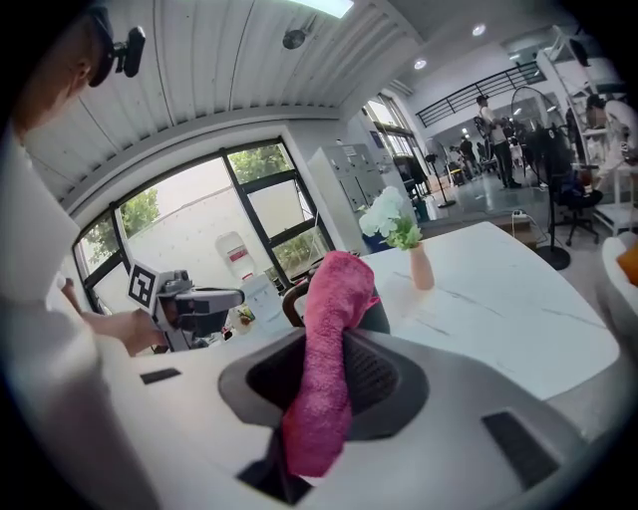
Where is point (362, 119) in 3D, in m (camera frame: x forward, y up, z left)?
(2.734, 3.109, -0.862)

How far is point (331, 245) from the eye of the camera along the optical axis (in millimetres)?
2429

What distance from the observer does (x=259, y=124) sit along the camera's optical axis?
5.321 feet

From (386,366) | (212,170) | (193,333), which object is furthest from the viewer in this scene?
(212,170)

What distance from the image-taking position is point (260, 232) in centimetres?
186.7

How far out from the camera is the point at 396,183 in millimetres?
2271

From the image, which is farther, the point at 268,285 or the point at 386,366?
the point at 268,285

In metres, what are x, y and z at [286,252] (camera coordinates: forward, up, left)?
(2.132, 0.014, 0.553)

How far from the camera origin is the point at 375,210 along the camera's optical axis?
340 millimetres

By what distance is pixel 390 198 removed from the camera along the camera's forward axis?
31.5 centimetres

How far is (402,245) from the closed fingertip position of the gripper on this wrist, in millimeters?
306

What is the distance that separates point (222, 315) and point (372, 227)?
351 millimetres

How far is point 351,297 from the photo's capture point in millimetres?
108

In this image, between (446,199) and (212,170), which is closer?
(212,170)

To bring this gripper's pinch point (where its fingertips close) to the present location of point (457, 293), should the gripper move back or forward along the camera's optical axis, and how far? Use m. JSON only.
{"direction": "forward", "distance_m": 0.194}

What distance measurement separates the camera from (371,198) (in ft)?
6.304

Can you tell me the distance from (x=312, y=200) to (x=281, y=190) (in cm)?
49.7

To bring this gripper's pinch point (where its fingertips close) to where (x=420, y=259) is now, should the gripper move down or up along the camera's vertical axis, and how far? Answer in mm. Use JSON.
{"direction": "up", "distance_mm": 37}

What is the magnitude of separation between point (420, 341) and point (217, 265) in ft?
6.824

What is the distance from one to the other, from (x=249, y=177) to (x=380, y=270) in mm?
2146

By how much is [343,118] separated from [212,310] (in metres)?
3.560

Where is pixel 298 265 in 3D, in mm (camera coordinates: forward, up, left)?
(2222, -179, 394)

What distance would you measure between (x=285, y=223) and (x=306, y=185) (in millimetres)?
678

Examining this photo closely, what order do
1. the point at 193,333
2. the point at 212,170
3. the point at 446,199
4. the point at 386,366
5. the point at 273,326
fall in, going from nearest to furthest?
the point at 386,366 < the point at 193,333 < the point at 273,326 < the point at 212,170 < the point at 446,199

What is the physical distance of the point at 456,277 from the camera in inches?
13.66

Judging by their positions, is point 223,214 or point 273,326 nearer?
point 273,326

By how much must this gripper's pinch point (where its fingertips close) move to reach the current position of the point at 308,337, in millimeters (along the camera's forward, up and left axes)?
(-15, -2, 4)
